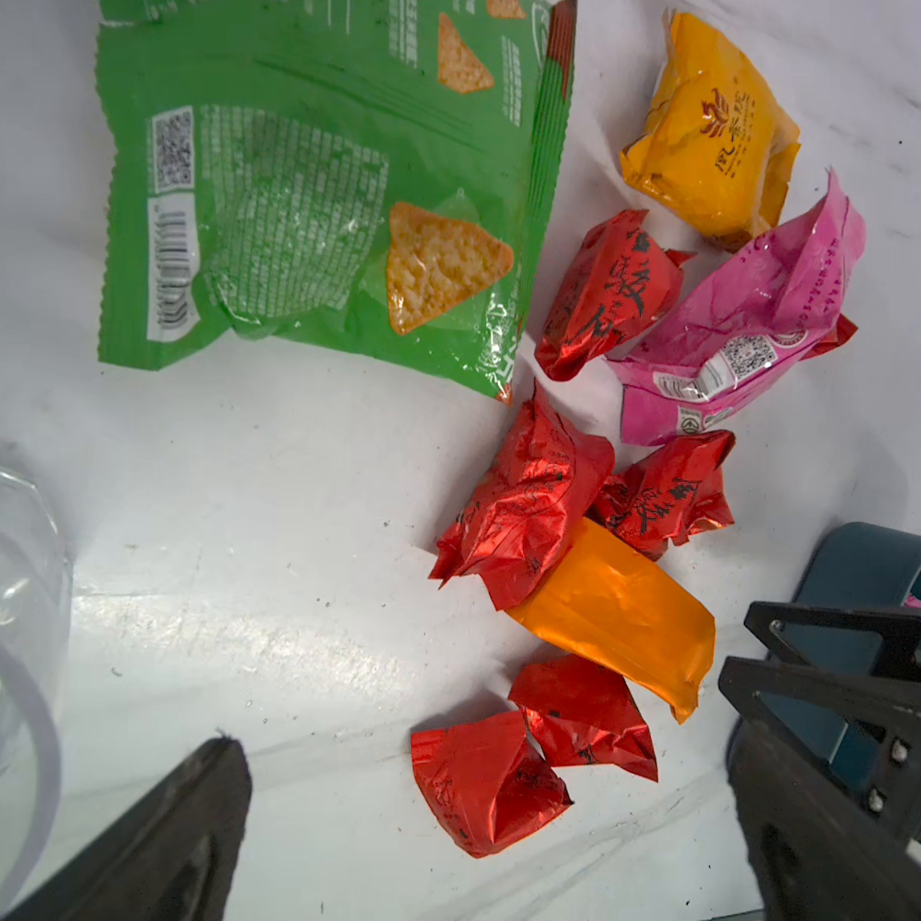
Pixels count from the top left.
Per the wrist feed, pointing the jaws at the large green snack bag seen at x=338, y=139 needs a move up.
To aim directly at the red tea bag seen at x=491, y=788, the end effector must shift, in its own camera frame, down.
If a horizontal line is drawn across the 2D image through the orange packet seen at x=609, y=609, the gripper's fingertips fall below it.
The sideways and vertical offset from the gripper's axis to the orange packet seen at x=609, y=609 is 6.6 centimetres to the right and 7.5 centimetres down.
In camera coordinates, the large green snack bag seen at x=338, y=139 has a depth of 12.4 centimetres.
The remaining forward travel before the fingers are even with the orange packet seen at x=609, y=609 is 11.9 centimetres.
